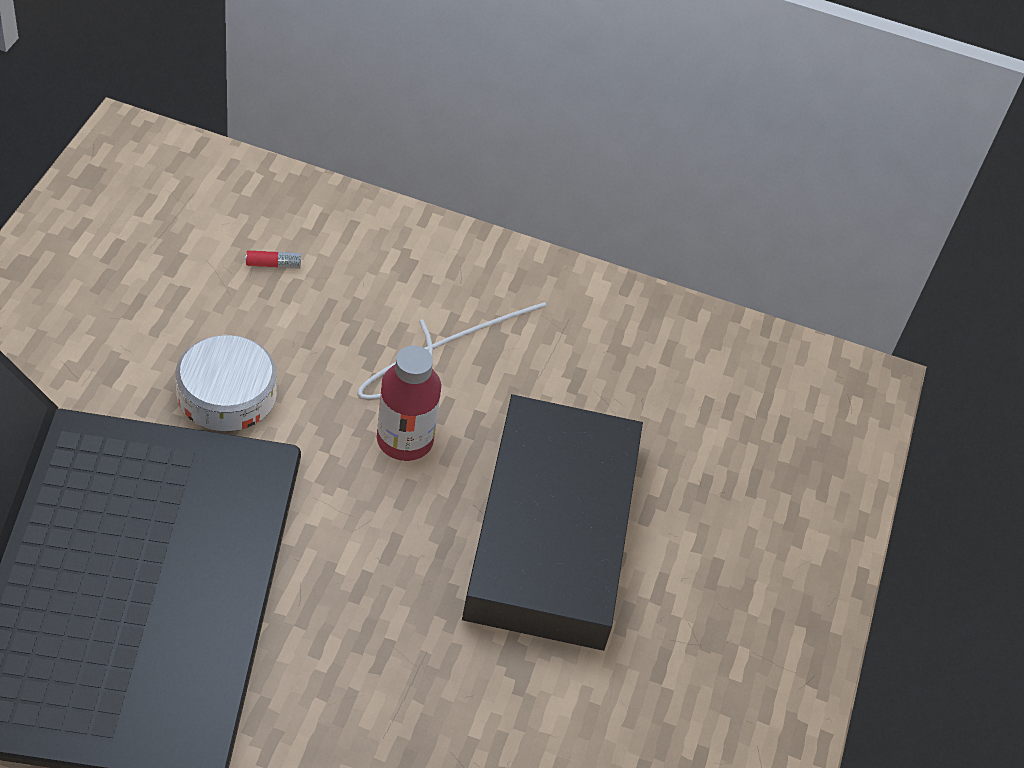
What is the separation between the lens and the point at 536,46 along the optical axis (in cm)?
176.8

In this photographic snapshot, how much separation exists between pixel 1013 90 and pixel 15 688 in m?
1.105

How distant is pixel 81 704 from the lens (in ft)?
3.853

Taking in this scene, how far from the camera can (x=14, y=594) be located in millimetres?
1225

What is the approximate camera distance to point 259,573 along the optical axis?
1264 mm

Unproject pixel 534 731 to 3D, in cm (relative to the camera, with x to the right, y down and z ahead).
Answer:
(1.7, 26.5, 122.0)

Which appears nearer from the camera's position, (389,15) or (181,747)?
(181,747)

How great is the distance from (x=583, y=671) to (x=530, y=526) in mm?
123

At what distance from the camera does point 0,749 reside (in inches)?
45.11

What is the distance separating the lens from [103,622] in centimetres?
121.9

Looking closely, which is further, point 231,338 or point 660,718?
point 231,338

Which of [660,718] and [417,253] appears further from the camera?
[417,253]

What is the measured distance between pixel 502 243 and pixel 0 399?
0.501 meters

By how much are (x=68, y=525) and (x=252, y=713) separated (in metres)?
0.218

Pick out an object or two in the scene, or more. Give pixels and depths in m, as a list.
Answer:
- laptop (130, 583): 1.243 m
- bottle (409, 405): 1.309 m

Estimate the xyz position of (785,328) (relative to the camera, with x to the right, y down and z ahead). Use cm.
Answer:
(26.0, -5.3, 151.9)

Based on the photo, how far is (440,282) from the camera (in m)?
1.502

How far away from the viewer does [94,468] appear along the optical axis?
1.308 meters
